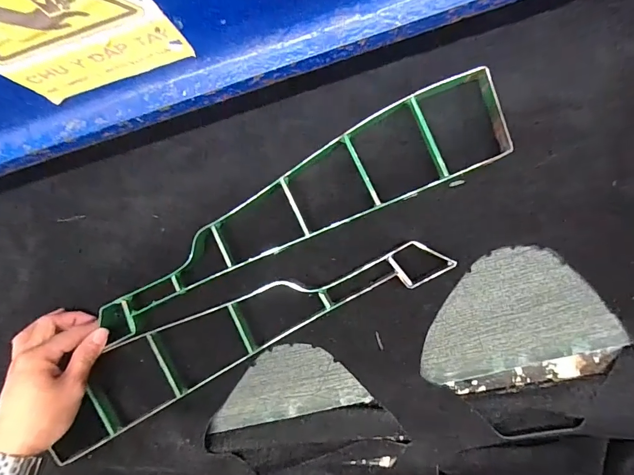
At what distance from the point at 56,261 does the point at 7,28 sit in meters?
0.30

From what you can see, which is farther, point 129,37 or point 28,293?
point 28,293

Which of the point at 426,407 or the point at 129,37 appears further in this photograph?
the point at 426,407

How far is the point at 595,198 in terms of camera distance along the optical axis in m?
0.40

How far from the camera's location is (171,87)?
0.33 m

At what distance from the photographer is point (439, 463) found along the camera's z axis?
1.354ft

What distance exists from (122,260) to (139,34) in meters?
0.26

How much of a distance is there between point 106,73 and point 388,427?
1.410 feet

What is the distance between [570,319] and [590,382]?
73mm

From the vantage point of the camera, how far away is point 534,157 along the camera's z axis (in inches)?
15.89

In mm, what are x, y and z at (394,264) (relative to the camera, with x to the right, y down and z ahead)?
(77, 27, 388)

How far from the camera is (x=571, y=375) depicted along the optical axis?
0.41 meters

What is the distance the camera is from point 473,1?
305 mm

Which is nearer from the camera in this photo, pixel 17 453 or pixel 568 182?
pixel 17 453

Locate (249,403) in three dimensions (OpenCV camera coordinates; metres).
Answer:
(-0.076, 0.188, 0.443)

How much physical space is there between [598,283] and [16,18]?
52.6 centimetres

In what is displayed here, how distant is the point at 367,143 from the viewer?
41.4 cm

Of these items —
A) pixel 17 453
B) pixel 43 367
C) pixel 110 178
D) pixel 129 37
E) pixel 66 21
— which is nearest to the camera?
pixel 66 21

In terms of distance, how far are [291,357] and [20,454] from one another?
255 mm

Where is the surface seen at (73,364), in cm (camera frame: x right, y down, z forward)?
(-25.0, 13.0, 40.1)

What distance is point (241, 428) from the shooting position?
44.9 cm

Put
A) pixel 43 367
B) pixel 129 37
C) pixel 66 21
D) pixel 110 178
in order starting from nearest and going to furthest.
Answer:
pixel 66 21
pixel 129 37
pixel 43 367
pixel 110 178

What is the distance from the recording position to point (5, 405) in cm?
36.4
